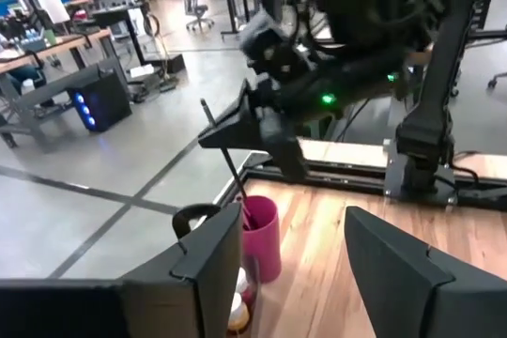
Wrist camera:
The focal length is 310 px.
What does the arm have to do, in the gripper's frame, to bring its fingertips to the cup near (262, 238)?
left 1.8 centimeters, down 17.4 centimeters, forward 26.7 centimeters
